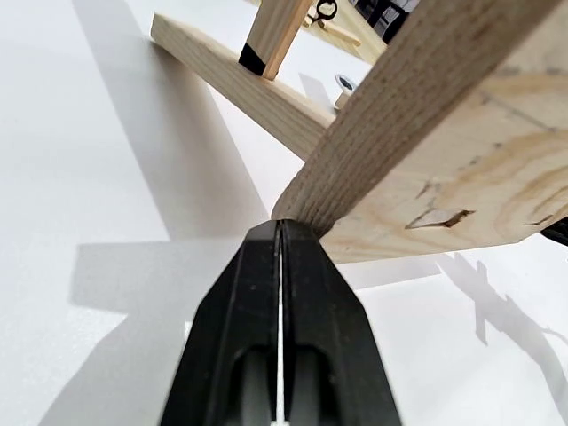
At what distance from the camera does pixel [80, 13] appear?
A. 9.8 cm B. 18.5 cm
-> B
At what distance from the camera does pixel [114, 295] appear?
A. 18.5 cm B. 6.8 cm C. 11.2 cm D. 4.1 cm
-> C
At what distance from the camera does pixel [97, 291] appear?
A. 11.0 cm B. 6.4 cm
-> A
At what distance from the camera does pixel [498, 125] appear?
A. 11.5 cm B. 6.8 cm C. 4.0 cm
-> B
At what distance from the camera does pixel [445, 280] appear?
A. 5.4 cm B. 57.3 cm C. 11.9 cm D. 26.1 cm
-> D
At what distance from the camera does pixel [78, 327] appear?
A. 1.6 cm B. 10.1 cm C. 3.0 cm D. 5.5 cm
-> B
